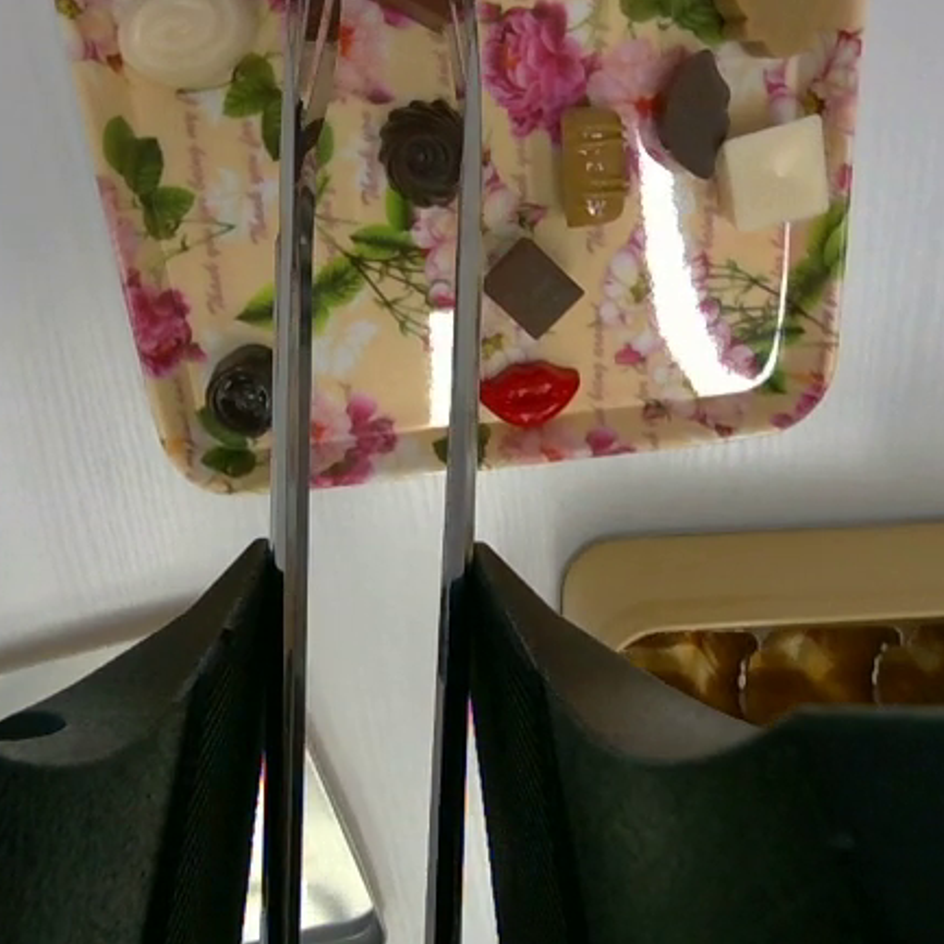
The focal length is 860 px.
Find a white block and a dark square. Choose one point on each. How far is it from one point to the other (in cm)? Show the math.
White block: pixel (770, 173), depth ≈ 23.7 cm
Dark square: pixel (528, 284), depth ≈ 24.8 cm
Difference in the image plane ≈ 7.2 cm
Depth difference = 24.8 − 23.7 = 1.1 cm
Straight-line distance = √(difference in the image plane² + depth difference²) = √(7.2² + 1.1²) = 7.3 cm
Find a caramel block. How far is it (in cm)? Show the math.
Position in the image: (591, 131)
Edges: (594, 107), (594, 223)
Size in the image = 223 − 107 = 116 px
Physical size ≈ 3.0 cm
Distance = focal length × physical size / size in the image = 860 × 3.0 / 116 = 22.2 cm
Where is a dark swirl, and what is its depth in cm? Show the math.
Position in the image: (421, 131)
Edges: (420, 101), (420, 206)
Size in the image = 206 − 101 = 105 px
Physical size ≈ 2.9 cm
Distance = focal length × physical size / size in the image = 860 × 2.9 / 105 = 23.8 cm
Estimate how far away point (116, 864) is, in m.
0.06
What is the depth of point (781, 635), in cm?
30.3
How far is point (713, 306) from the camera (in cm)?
26.9
